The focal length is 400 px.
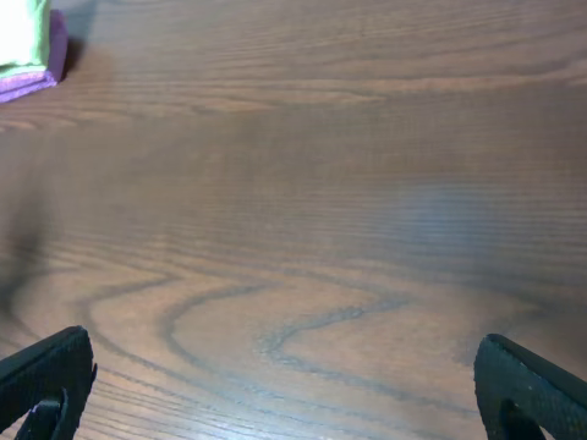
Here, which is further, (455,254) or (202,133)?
(202,133)

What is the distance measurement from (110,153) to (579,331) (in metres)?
0.448

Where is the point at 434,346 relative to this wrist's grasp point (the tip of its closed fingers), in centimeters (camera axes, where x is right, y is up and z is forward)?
(9.6, -4.9, 16.9)

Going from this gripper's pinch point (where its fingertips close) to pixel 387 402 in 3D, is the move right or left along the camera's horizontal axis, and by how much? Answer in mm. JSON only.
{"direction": "right", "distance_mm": 64}

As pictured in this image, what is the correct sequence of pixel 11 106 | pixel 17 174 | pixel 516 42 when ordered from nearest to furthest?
pixel 516 42
pixel 17 174
pixel 11 106

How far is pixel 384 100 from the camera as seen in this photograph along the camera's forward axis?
1.171ft

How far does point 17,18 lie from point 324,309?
1.731 ft

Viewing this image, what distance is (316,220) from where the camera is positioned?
1.075 ft

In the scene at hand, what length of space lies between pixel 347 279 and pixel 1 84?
1.772 ft

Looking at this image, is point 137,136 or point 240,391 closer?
point 240,391

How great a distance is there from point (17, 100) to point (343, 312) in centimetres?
55.2

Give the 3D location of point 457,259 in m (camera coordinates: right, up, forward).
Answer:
(0.115, -0.028, 0.282)

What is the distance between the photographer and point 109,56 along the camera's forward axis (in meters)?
0.519

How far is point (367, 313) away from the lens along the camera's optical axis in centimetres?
28.5

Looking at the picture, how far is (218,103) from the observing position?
0.419m

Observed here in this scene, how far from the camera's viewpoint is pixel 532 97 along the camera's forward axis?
31.6 cm

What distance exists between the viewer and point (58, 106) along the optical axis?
0.507m

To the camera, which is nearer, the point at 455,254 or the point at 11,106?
the point at 455,254

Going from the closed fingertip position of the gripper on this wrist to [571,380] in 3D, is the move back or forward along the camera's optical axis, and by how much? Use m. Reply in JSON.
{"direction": "back", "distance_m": 0.023}

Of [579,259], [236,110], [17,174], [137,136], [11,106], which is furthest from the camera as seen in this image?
[11,106]

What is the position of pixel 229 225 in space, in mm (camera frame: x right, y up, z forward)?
(-57, -5, 350)

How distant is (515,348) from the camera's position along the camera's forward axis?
0.278 ft

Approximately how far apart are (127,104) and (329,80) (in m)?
0.245

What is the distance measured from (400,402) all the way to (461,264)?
102 millimetres

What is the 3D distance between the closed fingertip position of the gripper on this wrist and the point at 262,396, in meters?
0.209

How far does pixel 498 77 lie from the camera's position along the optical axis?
33.2 centimetres

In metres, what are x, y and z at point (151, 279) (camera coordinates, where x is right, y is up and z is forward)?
(-0.128, -0.053, 0.352)
